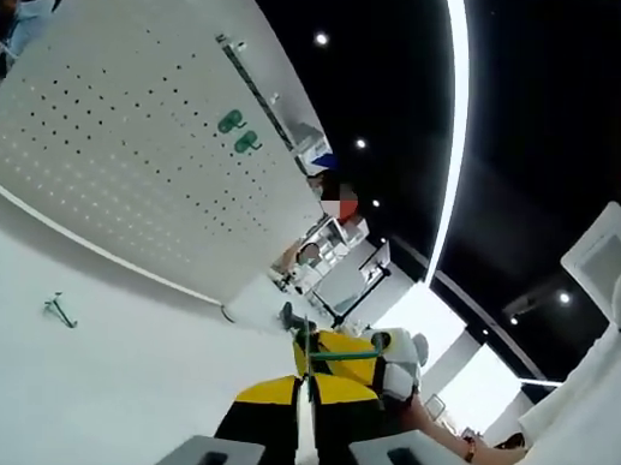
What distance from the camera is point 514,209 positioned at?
2192 mm

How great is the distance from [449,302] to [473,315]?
679mm

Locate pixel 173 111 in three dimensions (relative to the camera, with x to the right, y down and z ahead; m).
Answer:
(-0.194, -0.181, 0.299)

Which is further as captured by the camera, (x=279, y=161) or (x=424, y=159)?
(x=424, y=159)

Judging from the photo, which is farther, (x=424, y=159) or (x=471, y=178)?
(x=424, y=159)

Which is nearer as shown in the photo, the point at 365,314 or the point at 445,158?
the point at 445,158

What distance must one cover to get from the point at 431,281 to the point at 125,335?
5793 millimetres

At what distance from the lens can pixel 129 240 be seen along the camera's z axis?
0.360 m

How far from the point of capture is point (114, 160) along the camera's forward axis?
0.906 ft

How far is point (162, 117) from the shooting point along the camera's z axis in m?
0.294

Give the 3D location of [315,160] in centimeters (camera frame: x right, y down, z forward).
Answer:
(7.4, -104.1, 356.3)

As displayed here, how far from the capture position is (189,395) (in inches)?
10.48

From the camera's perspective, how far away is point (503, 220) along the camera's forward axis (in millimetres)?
2456

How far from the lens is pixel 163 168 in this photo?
342 mm

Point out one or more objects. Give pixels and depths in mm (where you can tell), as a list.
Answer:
- white table (54, 407)
- spare hook (59, 311)
- white pegboard (114, 143): 263 mm
- green hook (348, 356): 118 mm

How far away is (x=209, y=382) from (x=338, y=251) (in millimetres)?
4909

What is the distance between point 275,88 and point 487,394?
6.495 meters

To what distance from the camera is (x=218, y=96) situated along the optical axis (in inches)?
13.01
